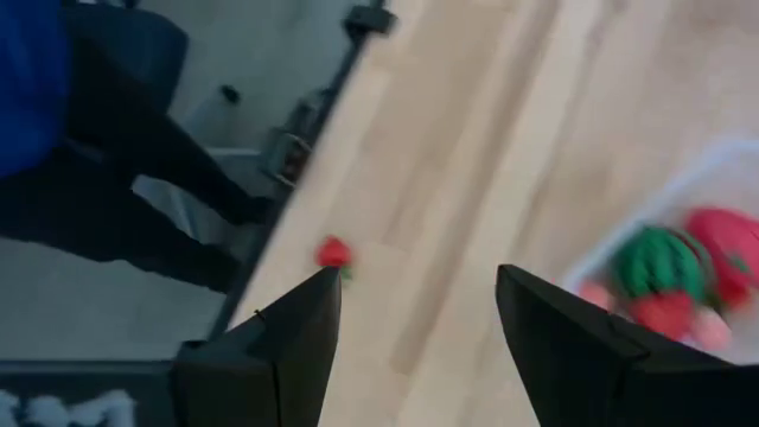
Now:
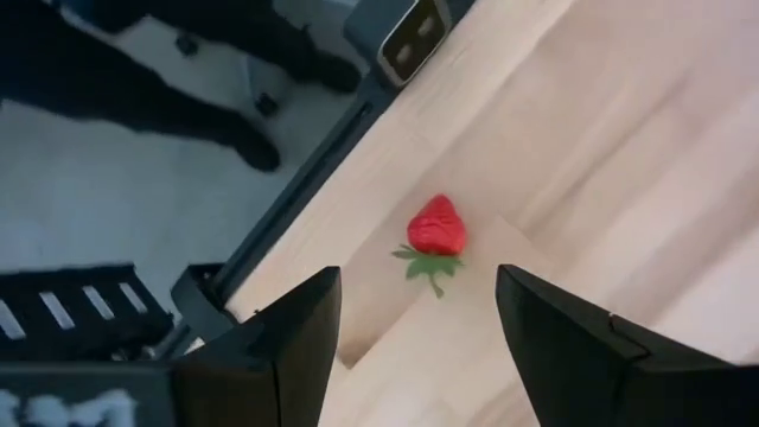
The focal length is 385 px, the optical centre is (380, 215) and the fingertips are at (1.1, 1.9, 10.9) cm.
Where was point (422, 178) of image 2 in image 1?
[320, 229]
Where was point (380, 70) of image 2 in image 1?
[280, 181]
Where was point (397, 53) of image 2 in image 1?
[286, 170]
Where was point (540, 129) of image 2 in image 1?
[373, 185]
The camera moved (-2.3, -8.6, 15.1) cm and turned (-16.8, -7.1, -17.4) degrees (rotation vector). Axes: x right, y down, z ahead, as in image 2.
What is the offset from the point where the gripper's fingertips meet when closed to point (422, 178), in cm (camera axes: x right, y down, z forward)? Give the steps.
Match in image 1: (320, 229)
Lens distortion: small
With the camera's turn undone = (320, 229) rotated by (16.8, 7.1, 17.4) degrees = (382, 104)
Disparity in y = 104 − 178 = -74 px
Pixels from centre = 104 − 215 = -111 px
Depth = (focal length × move down − pixels from centre × move ahead) ÷ disparity = (385 × (-8.6) − (-111) × 15.1) ÷ (-74) = (-3311 − (-1676.1)) ÷ (-74) = -1634.9 ÷ (-74) = 22.1 cm
Right of the camera = (x − centre x) × depth ÷ focal length = (422 − 380) × 22.1 ÷ 385 = 2.4 cm
Down from the camera = (y − centre y) × depth ÷ focal length = (178 − 215) × 22.1 ÷ 385 = -2.1 cm
Offset = (right, down, depth) − fingertips = (2.4, -2.1, 22.1) − (1.1, 1.9, 10.9) = (1.3, -4.0, 11.2) cm
Between the fingers? no
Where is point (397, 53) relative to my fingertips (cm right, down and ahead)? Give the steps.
Match in image 1: (286, 170)
Lens distortion: small
With the camera's turn undone = (286, 170) rotated by (16.8, 7.1, 17.4) degrees = (365, 30)
Disparity in x = 365 − 397 = -32 px
Pixels from centre = 365 − 380 = -15 px
Depth = (focal length × move right − pixels from centre × move ahead) ÷ disparity = (385 × (-2.3) − (-15) × 15.1) ÷ (-32) = (-885.5 − (-226.5)) ÷ (-32) = -659 ÷ (-32) = 20.6 cm
Right of the camera = (x − centre x) × depth ÷ focal length = (397 − 380) × 20.6 ÷ 385 = 0.9 cm
Down from the camera = (y − centre y) × depth ÷ focal length = (53 − 215) × 20.6 ÷ 385 = -8.7 cm
Offset = (right, down, depth) − fingertips = (0.9, -8.7, 20.6) − (1.1, 1.9, 10.9) = (-0.2, -10.6, 9.7) cm
Between the fingers? no
